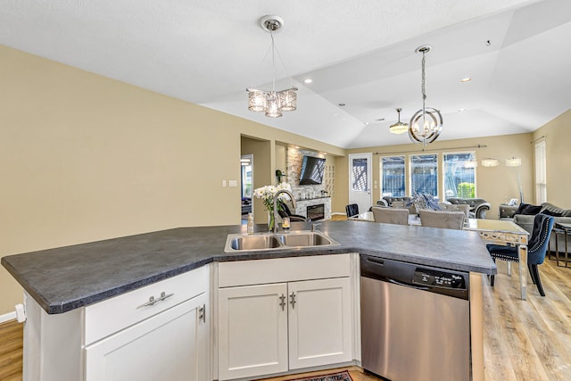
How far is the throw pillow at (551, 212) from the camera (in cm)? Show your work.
Edges: (541, 210), (563, 216)
Physical size ≈ 39.5 cm
Size in pixels = √((563 - 541)² + (216 - 210)²) = 23 px
Focal length ≈ 250 px
Depth = focal length · physical size / size in pixels = 250 · 39.5 / 23 = 429.3 cm
